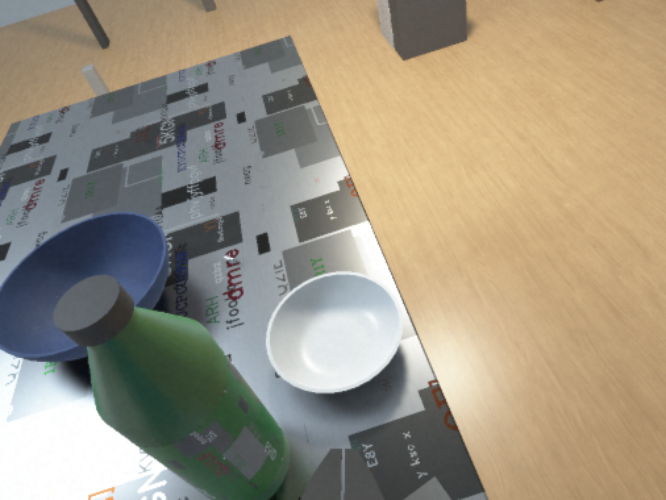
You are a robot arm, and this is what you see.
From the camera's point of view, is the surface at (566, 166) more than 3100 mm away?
No.
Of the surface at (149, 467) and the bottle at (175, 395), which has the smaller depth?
bottle at (175, 395)
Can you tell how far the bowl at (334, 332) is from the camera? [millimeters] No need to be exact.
414
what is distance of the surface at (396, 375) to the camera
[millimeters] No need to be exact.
379
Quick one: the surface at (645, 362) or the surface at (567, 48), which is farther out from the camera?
surface at (567, 48)
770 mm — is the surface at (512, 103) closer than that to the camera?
No.
